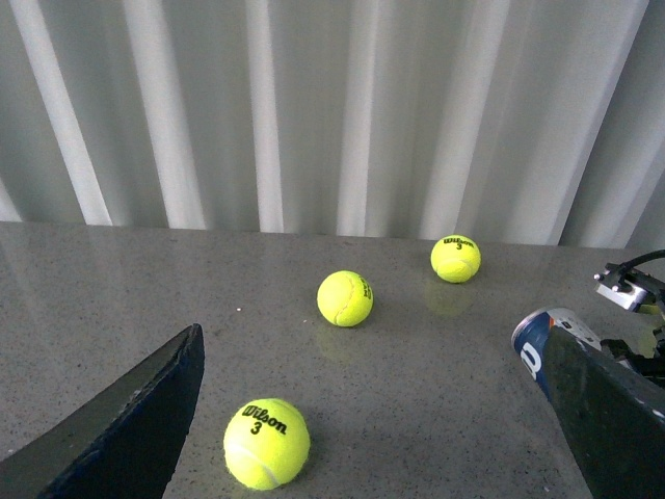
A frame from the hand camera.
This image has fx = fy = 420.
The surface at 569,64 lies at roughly 56.8 cm from the camera.
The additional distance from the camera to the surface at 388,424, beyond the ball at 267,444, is 8.6 cm.
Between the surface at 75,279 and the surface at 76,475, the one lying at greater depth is the surface at 75,279.
